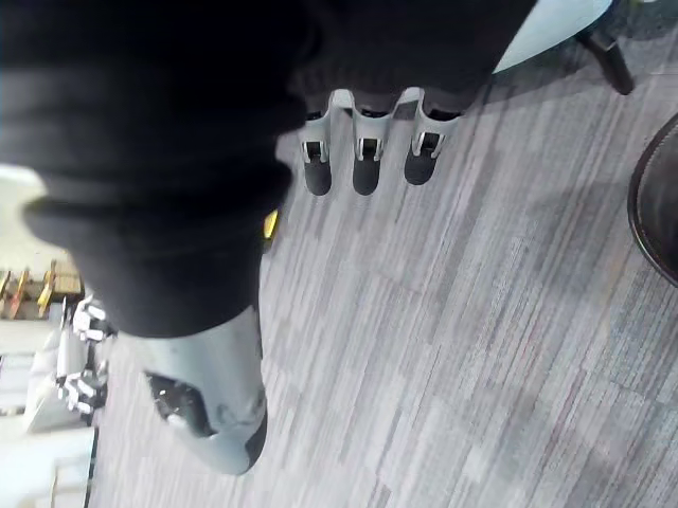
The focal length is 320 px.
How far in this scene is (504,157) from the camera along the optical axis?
0.67 meters

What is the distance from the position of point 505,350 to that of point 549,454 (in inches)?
6.99

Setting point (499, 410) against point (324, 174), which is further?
point (499, 410)

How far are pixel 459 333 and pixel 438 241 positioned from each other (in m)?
0.21

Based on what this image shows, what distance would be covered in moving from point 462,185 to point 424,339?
1.185ft

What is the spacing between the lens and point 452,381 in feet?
2.24

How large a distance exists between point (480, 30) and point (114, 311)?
8.0cm

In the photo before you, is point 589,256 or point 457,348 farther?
point 457,348

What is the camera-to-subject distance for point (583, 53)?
57.7 cm

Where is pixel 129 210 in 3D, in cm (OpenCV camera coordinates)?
(-2.7, -0.7, 4.4)

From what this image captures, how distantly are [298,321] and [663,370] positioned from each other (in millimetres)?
902

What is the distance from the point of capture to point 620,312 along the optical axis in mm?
498

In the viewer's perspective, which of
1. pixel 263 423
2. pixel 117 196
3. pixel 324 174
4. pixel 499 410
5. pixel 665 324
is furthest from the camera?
pixel 499 410

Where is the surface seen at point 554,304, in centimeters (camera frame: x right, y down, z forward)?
(39.9, 7.1, 56.6)

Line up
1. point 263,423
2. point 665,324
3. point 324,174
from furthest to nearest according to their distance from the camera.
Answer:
point 665,324 > point 324,174 > point 263,423

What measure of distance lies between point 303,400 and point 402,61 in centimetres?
110.7

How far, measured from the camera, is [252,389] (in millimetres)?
65

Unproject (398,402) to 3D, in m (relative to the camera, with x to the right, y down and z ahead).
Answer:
(0.171, 0.335, 0.777)

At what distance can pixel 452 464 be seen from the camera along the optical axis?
0.66 meters

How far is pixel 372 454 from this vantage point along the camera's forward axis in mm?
813

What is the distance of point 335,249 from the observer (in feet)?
3.39

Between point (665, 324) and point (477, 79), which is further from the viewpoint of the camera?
point (665, 324)

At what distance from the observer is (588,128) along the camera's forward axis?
1.839 ft
